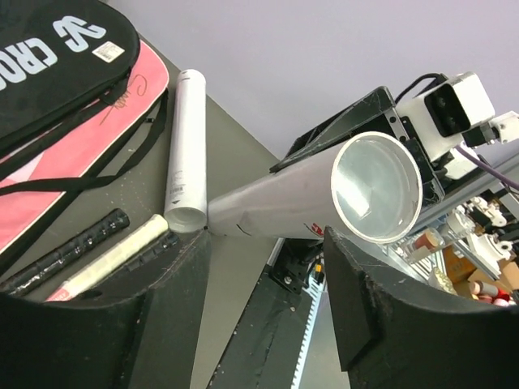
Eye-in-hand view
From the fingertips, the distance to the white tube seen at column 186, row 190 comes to 358 millimeters.
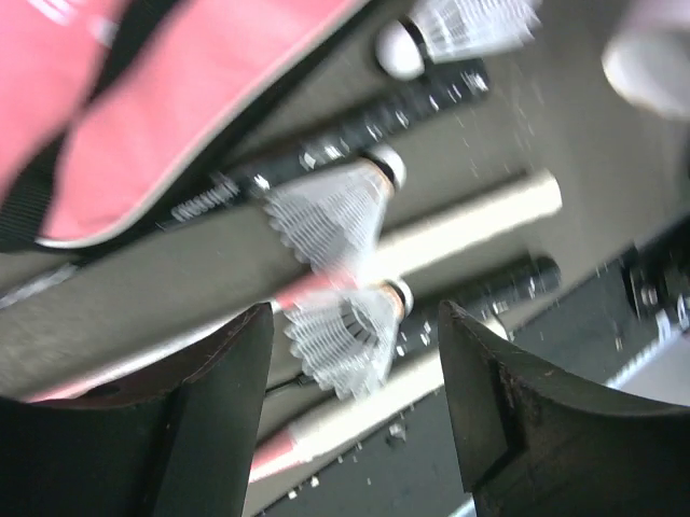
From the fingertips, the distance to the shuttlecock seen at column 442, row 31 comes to 168 millimeters.
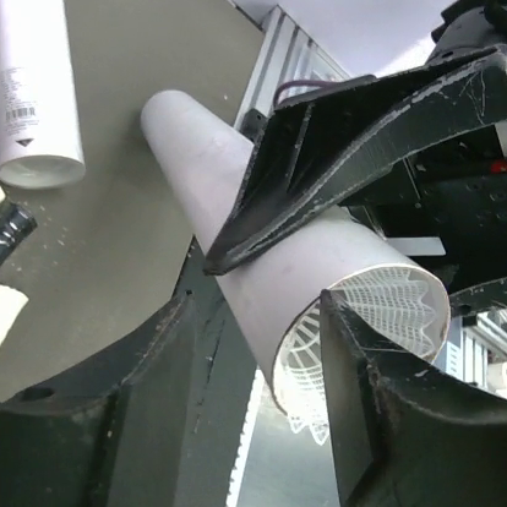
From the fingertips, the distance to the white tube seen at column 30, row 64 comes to 320 millimeters.
